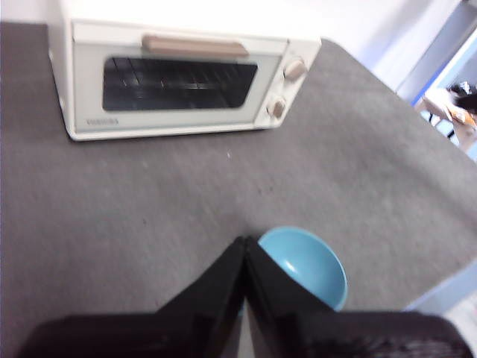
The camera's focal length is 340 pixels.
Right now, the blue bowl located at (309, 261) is 36.1 centimeters from the gripper tips.
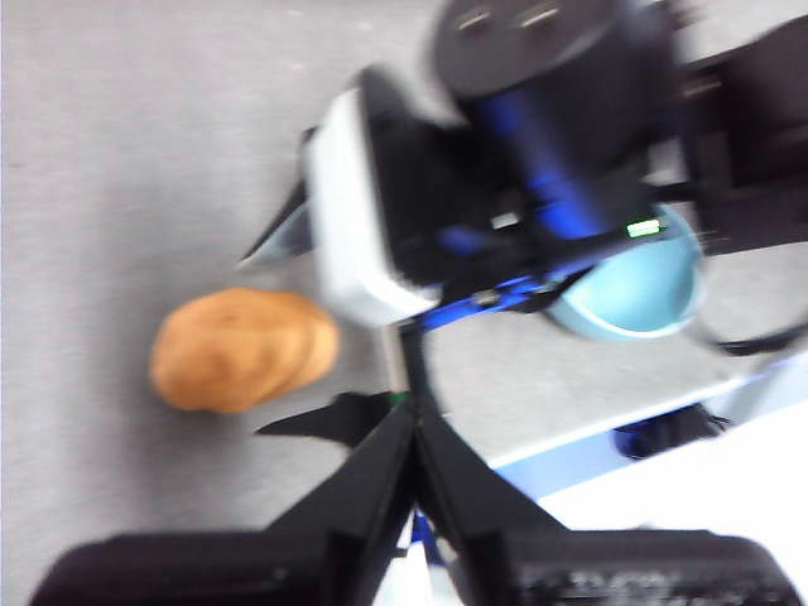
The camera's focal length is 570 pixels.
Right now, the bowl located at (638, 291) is 34.3 centimeters from the gripper tips.
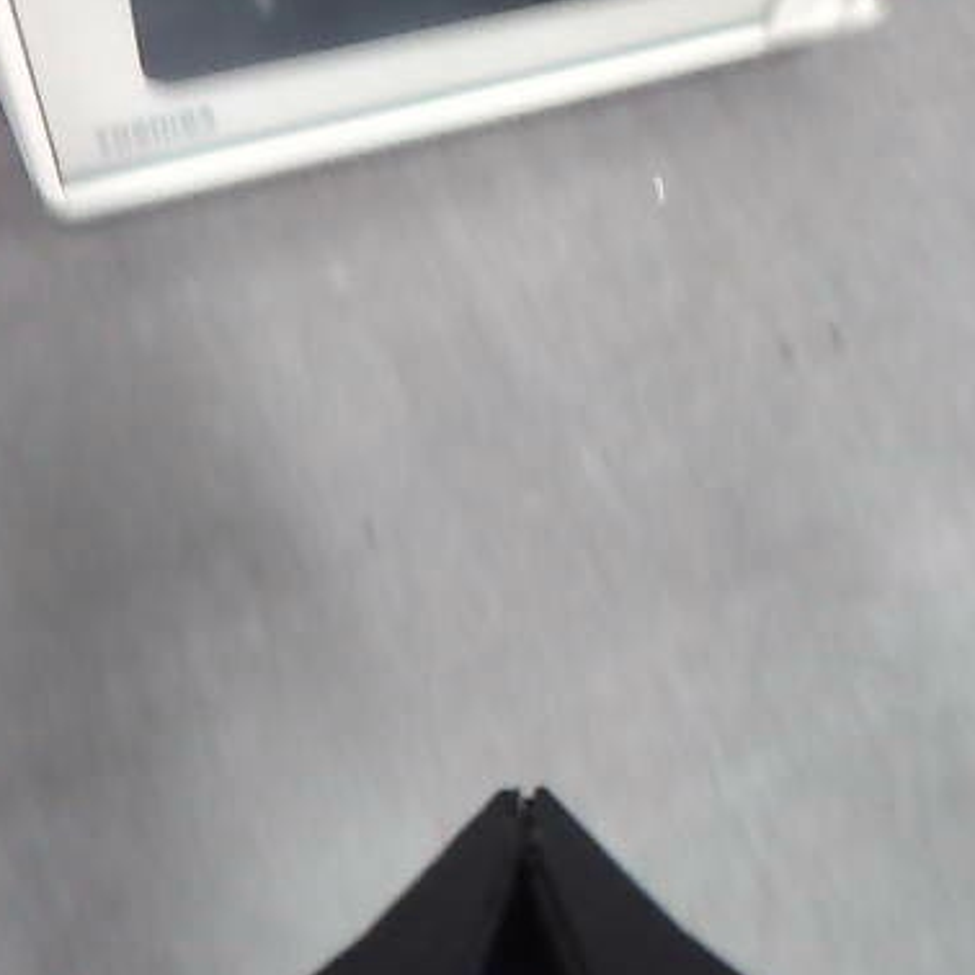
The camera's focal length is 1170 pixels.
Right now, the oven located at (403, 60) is 37.5 centimeters from the gripper tips.
